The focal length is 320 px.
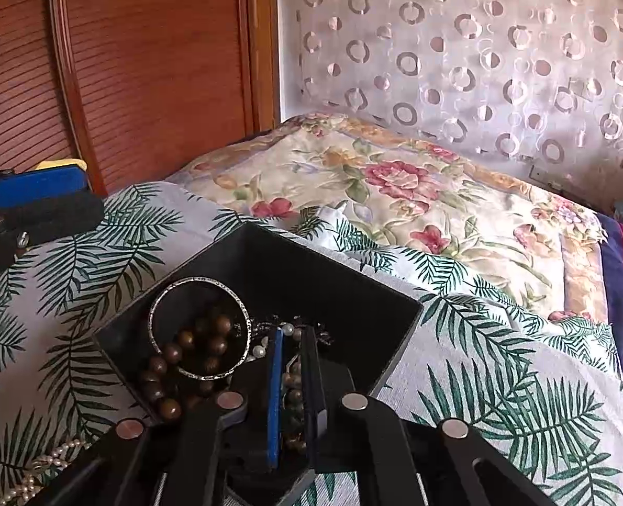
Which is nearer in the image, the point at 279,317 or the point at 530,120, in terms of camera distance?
the point at 279,317

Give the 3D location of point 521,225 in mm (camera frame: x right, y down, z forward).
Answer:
(636, -85, 822)

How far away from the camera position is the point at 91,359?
0.186 metres

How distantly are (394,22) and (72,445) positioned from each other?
2.072 metres

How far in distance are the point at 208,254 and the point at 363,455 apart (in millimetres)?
157

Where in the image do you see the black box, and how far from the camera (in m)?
(377, 324), 0.174 m

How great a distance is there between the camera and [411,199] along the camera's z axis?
89.2cm

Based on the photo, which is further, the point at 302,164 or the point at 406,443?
the point at 302,164

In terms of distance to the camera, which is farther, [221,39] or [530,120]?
[530,120]

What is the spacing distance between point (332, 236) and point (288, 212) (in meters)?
0.197

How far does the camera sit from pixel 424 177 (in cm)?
101.1

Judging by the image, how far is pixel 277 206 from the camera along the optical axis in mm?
820

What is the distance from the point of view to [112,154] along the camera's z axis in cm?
77.6

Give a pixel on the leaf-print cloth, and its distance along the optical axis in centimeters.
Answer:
(529, 408), 16.1 centimeters

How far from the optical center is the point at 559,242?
2.506 feet

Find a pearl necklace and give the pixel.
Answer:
[42, 471]

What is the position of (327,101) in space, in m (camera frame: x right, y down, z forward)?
(0.118, -1.015, 2.000)

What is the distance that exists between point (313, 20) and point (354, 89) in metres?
0.546

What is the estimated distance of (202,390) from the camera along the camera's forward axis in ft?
0.532

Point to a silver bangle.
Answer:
(200, 327)

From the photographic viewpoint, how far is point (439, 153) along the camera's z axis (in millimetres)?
1157
